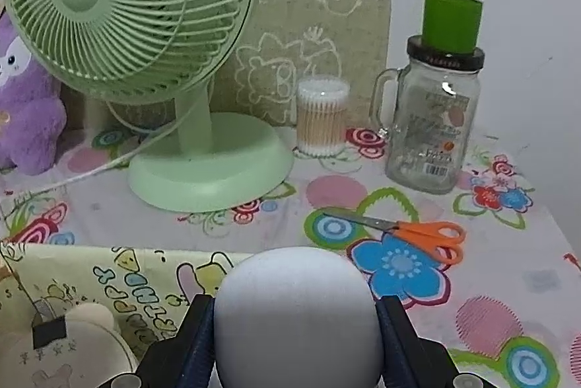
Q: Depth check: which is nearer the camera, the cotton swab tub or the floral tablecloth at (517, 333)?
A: floral tablecloth
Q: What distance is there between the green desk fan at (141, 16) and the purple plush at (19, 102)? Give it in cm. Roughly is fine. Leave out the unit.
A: 27
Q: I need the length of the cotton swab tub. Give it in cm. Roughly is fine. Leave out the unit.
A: 9
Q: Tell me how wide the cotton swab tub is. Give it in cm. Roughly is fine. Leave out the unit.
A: 5
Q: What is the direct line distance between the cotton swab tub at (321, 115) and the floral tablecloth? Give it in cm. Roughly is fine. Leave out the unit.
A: 28
